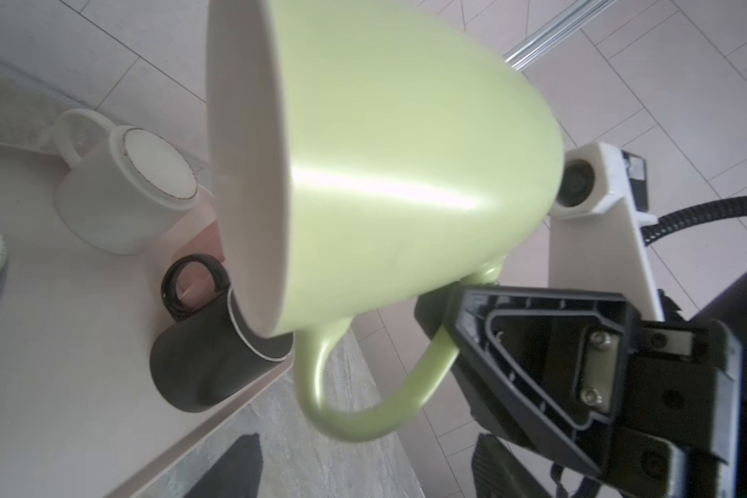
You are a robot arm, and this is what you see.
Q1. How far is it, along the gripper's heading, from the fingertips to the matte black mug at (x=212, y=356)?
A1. 135 millimetres

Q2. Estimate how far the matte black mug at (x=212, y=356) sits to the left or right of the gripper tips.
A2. left: 123 millimetres

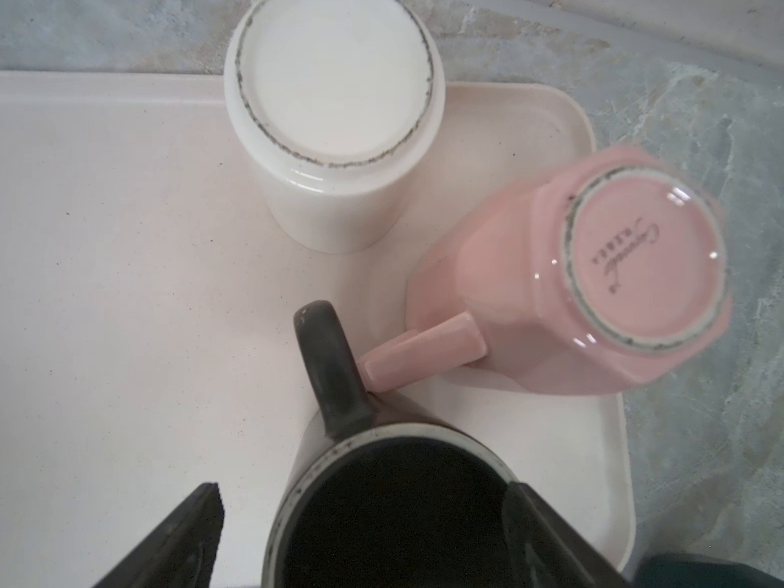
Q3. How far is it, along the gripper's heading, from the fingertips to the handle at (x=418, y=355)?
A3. 35 millimetres

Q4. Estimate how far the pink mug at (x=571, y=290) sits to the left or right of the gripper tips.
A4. right: 54 millimetres

